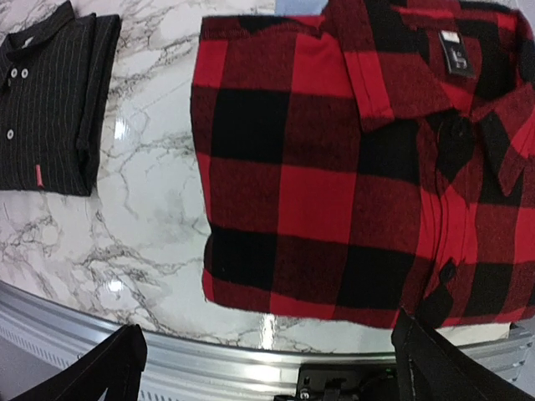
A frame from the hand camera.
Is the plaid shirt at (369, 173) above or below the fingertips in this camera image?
Above

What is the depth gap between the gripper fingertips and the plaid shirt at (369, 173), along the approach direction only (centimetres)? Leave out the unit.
6.8

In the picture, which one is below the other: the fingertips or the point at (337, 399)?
The point at (337, 399)

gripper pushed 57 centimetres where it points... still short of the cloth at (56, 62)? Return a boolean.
False

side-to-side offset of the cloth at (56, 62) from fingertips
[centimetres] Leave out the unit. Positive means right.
-23.3

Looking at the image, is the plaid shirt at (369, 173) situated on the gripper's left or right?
right

